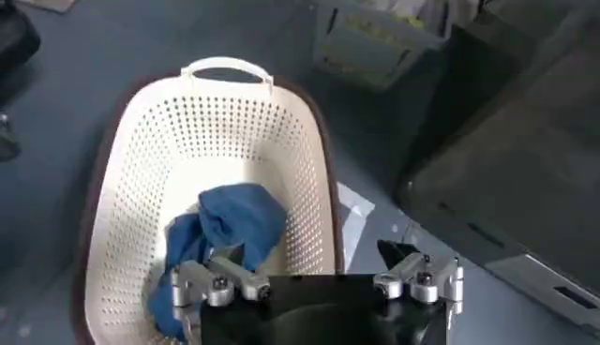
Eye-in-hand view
camera distance: point x=153, y=322 less than point x=28, y=83? Write 1 for yes and 0 for no.
1
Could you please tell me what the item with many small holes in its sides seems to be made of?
It seems to be made of plastic.
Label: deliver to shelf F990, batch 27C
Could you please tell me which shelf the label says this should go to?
The label says it should go to shelf F990.
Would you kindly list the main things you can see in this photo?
I can see a white laundry basket, a blue cloth, a grey bin, a large dark boxy object, and part of a gripper with metal joints.
What depth would a depth sensor at the camera report for the basket located at x=141, y=168? A rough figure will do.
Around 50 centimetres.
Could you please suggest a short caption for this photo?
Blue cloth in a white basket
Please give distance of point x=489, y=148 from the basket located at x=141, y=168. A rough figure will do.
Around 54 centimetres.
